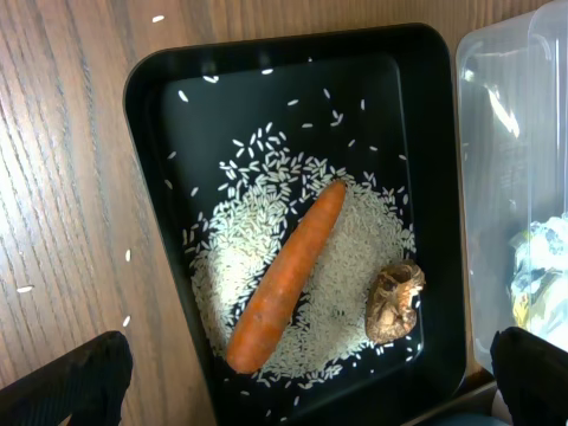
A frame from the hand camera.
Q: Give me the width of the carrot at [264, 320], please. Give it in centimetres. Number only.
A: 2.4
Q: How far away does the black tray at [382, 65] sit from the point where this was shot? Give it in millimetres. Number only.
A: 258
